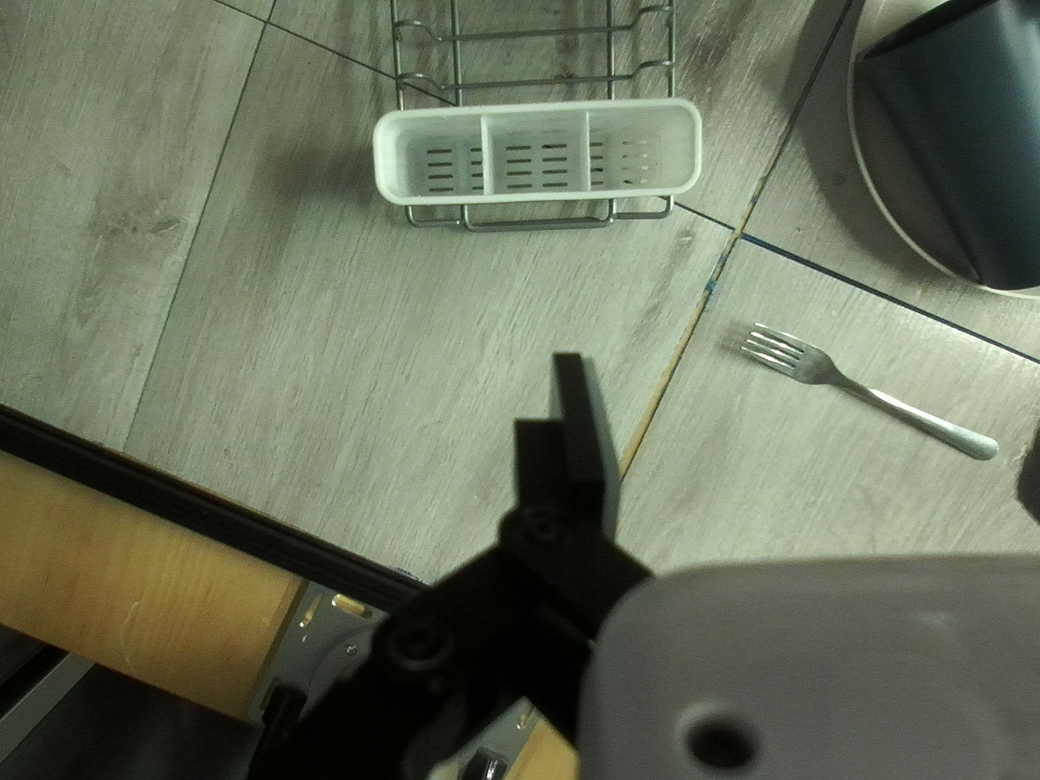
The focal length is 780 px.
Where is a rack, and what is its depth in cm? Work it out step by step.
Position in the image: (453, 87)
Edge pixels: (393, 54), (675, 54)
Size in pixels = 675 − 393 = 282 px
Physical size ≈ 16.7 cm
Distance = focal length × physical size / size in pixels = 780 × 16.7 / 282 = 46.2 cm
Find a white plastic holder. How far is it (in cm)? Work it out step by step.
Position in the image: (583, 150)
Edge pixels: (374, 159), (700, 145)
Size in pixels = √((700 − 374)² + (159 − 145)²) = 326 px
Physical size ≈ 15.9 cm
Distance = focal length × physical size / size in pixels = 780 × 15.9 / 326 = 38.0 cm
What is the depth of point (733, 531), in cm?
52.1
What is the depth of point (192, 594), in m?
0.554
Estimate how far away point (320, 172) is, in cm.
48.4
